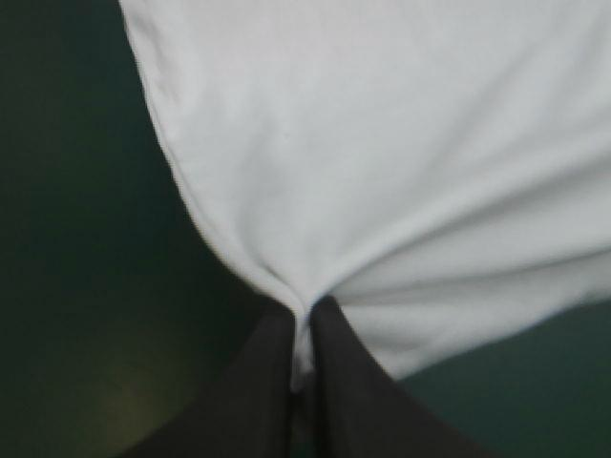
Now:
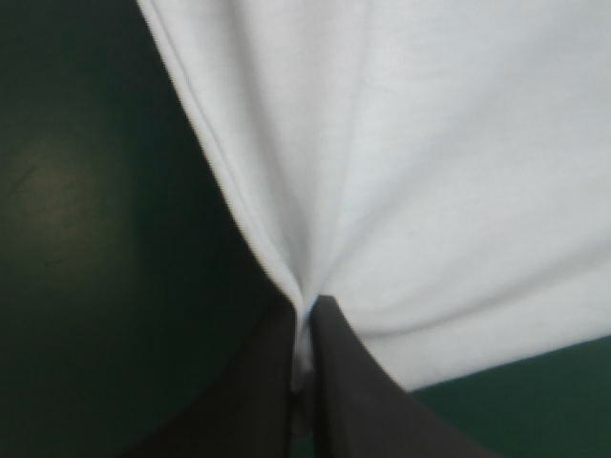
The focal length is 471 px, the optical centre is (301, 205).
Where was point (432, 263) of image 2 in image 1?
out of view
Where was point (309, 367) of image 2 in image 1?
on the gripper
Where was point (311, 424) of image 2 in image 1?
on the gripper
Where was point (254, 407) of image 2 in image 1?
on the gripper
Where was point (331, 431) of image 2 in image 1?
on the gripper
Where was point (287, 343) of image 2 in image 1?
on the gripper
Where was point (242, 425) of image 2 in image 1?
on the gripper
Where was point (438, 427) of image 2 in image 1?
on the gripper
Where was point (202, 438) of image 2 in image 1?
on the gripper
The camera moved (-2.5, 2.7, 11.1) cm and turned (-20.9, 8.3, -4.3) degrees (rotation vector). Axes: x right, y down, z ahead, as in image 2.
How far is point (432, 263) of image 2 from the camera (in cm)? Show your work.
Match in image 1: out of view, so can't triangulate
Depth ≈ 15.8 cm
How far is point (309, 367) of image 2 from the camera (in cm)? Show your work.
Match in image 1: it moves with the camera, so can't triangulate
Depth ≈ 10.5 cm
